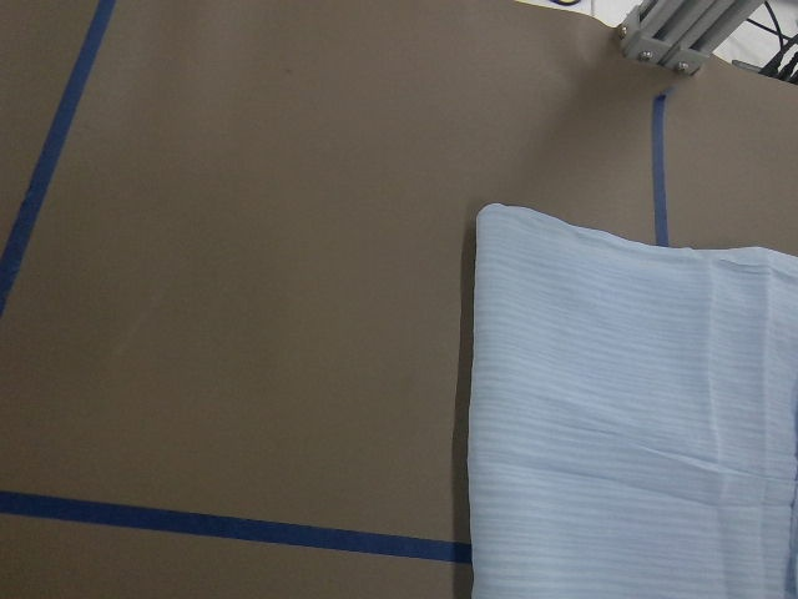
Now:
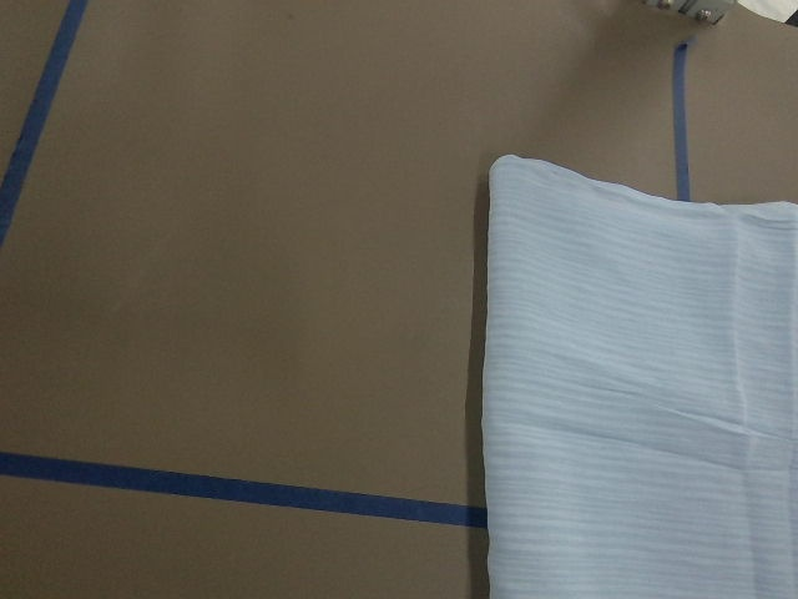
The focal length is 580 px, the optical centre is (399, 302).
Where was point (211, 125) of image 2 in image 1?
[212, 175]
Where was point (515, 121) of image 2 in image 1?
[501, 170]
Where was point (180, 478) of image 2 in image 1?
[178, 517]
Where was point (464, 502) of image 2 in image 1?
[450, 538]
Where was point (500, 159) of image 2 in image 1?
[486, 207]
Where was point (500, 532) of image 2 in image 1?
[484, 568]
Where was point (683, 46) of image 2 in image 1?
[662, 97]
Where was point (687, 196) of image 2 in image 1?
[665, 240]
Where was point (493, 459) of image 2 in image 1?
[477, 498]
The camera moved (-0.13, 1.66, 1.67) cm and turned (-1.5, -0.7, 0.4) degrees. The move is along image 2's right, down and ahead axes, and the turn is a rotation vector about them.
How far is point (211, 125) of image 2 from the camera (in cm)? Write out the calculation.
Same point in image 1: (212, 175)
Lens distortion: small
Without the rotation = (212, 175) rotated by (1.5, 0.7, -0.4) degrees = (218, 161)
Parallax in y = 161 - 125 = 36 px
Pixels from centre = 161 - 302 = -141 px
Depth = (focal length * move down - pixels from centre * move ahead) / parallax = (580 * 1.66 - (-141) * 1.67) / 36 = (962.8 - (-235.47)) / 36 = 1198.27 / 36 = 33.3 cm
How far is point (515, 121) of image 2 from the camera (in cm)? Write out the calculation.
Same point in image 1: (501, 170)
Lens distortion: small
Without the rotation = (501, 170) rotated by (1.5, 0.7, -0.4) degrees = (508, 153)
Parallax in y = 153 - 121 = 32 px
Pixels from centre = 153 - 302 = -149 px
Depth = (focal length * move down - pixels from centre * move ahead) / parallax = (580 * 1.66 - (-149) * 1.67) / 32 = (962.8 - (-248.83)) / 32 = 1211.63 / 32 = 37.9 cm
